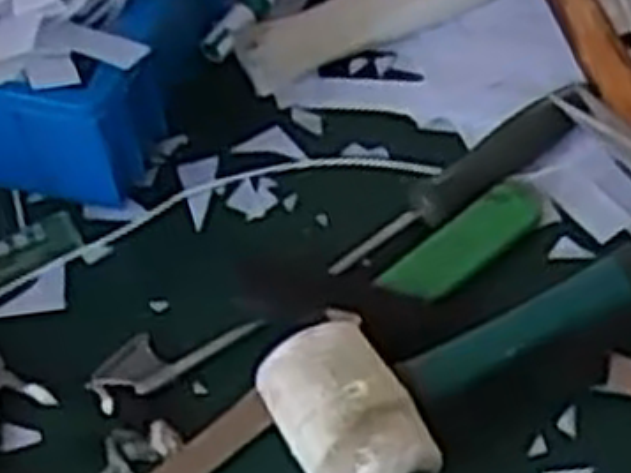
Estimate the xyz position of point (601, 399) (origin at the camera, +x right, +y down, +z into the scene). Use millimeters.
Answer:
(114, 65, 540)

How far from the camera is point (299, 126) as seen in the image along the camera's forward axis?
2.128ft

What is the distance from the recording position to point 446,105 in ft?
2.132

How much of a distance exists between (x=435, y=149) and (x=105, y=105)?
160 millimetres

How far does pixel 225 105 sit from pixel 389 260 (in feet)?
0.409

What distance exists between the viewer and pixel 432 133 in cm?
63.8

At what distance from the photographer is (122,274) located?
0.598 metres

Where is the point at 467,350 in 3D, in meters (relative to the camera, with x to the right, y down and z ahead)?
(0.059, 0.044, 0.527)

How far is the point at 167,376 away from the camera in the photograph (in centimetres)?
55.7

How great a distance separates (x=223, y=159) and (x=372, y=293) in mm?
112

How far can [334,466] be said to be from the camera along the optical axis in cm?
48.9

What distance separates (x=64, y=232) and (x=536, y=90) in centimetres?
23.1

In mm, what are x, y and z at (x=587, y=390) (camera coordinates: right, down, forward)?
(109, 62, 541)

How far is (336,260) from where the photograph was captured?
0.590 meters

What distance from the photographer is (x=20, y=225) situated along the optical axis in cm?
60.9

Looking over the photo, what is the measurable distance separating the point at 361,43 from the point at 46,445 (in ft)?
0.849

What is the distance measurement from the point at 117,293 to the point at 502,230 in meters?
0.171

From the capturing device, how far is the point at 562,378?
1.760ft

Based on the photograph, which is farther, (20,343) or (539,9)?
(539,9)

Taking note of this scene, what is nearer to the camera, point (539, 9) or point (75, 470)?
point (75, 470)
